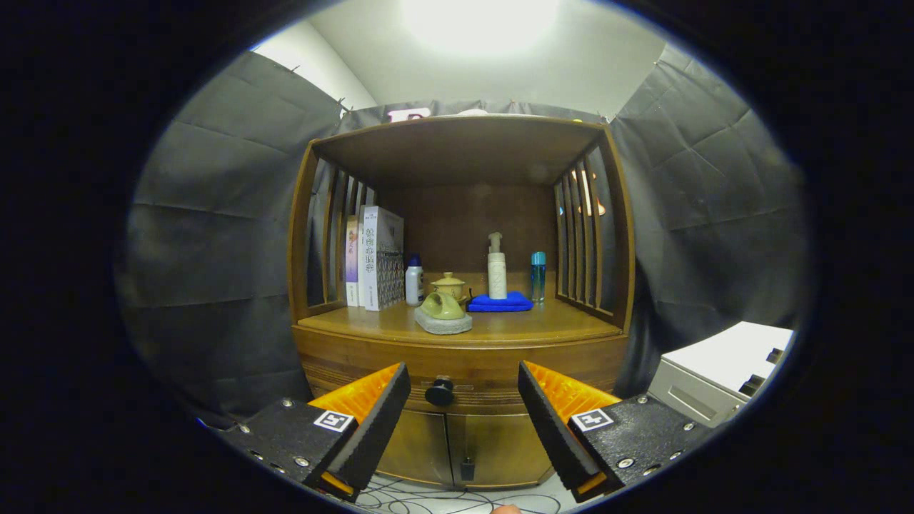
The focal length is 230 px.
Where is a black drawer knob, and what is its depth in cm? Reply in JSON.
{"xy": [439, 393], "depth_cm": 24.8}
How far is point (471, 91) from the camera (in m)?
1.515
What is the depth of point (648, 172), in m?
0.824
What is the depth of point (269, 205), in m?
0.714
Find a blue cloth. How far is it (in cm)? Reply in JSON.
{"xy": [515, 304], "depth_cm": 47.3}
